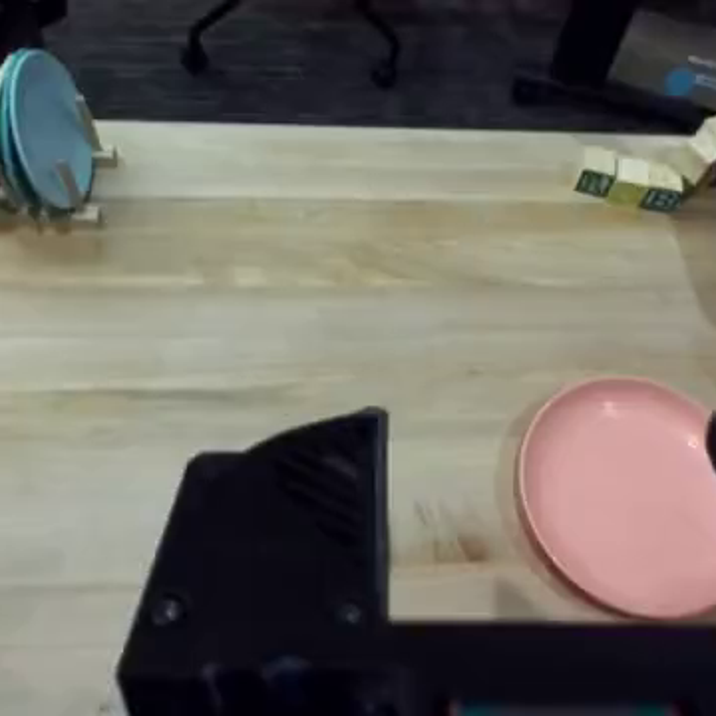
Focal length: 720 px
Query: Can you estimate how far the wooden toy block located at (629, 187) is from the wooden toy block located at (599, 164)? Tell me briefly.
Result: About 35 mm, straight-line.
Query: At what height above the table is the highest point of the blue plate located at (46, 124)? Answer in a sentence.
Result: It reaches 113 mm.
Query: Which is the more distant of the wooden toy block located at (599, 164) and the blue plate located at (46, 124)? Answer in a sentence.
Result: The wooden toy block is the farther one.
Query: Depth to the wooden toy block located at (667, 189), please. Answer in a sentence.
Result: The depth is 653 mm.
